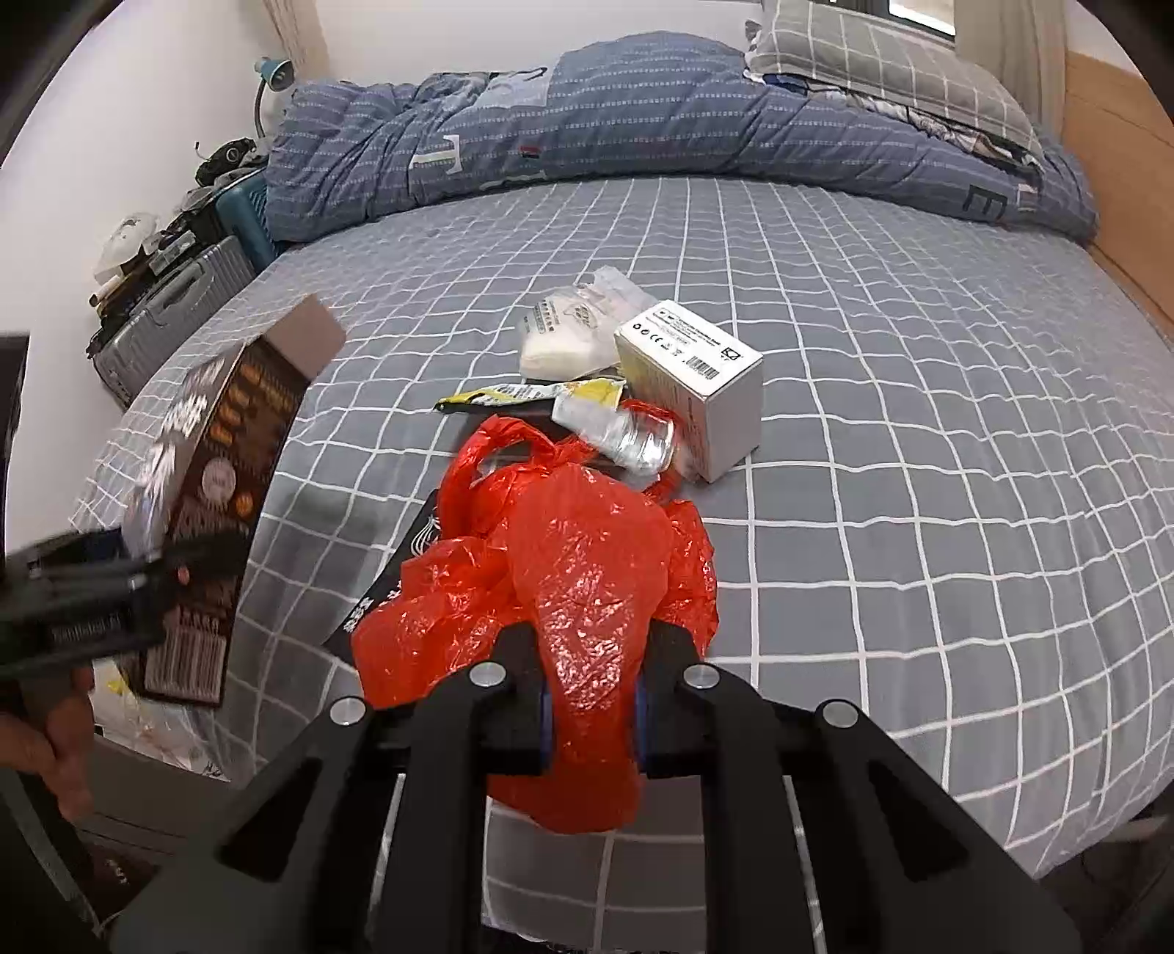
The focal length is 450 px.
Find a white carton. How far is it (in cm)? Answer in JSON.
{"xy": [696, 381], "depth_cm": 19.2}
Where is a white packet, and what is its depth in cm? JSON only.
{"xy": [565, 345], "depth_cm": 28.5}
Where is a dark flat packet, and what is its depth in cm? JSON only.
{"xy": [389, 576], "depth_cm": 22.0}
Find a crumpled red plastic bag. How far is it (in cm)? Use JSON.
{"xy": [580, 572], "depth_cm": 9.7}
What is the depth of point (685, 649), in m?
0.087
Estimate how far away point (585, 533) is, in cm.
10.3
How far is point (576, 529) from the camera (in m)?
0.104
